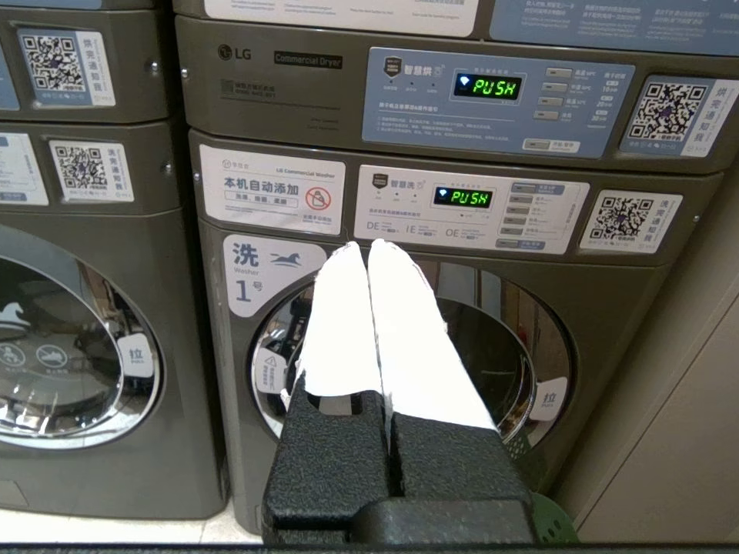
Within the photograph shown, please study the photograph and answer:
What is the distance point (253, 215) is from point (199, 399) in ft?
1.556

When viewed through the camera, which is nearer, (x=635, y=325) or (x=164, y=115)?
(x=164, y=115)

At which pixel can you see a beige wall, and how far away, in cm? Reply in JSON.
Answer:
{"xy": [738, 384], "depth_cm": 83.4}

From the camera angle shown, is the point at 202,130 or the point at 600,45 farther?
the point at 202,130

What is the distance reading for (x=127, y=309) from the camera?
0.800m

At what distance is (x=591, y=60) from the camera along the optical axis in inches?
21.59

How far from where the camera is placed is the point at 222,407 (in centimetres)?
95.3

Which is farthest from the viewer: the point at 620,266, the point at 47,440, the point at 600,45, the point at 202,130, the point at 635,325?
the point at 47,440

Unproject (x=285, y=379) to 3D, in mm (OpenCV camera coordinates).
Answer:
(-145, 175, 849)

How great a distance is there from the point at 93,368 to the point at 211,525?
1.849ft

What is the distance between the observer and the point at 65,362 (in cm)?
86.8

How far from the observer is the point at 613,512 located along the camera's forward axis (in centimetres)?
105.4

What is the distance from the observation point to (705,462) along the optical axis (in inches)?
37.12

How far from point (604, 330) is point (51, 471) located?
45.20 inches

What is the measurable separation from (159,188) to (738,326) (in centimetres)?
86.2

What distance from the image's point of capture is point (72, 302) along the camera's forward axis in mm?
790

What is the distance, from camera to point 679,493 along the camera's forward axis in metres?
0.993

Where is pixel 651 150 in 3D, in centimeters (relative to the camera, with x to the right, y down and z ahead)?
(32.9, -14.9, 61.6)
